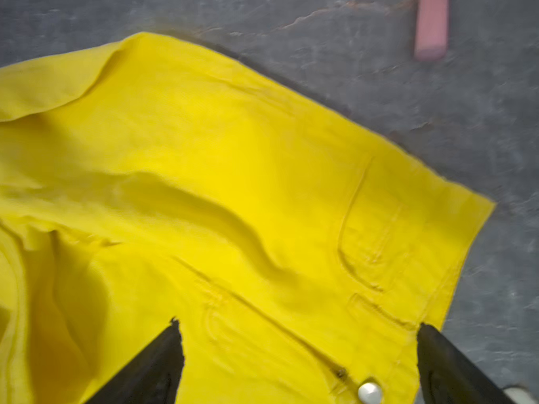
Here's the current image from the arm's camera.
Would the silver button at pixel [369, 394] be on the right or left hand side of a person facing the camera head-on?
Left.
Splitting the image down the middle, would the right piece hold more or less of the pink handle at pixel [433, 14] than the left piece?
More.
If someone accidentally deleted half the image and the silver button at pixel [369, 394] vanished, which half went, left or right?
Right.
